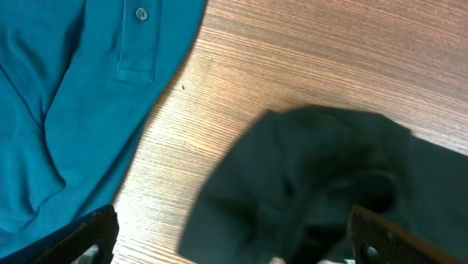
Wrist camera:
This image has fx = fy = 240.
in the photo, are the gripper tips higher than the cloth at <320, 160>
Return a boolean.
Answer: False.
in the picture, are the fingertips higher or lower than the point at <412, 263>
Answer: In the picture, the fingertips appear higher than the point at <412, 263>.
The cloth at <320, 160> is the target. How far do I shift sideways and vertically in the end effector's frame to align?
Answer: It's 9.7cm to the right and 7.2cm down in the gripper's frame.
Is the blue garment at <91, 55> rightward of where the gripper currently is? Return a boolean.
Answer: false
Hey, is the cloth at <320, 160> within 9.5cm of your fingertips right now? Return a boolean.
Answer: false
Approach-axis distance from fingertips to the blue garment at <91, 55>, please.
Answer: Close to 17.1cm.
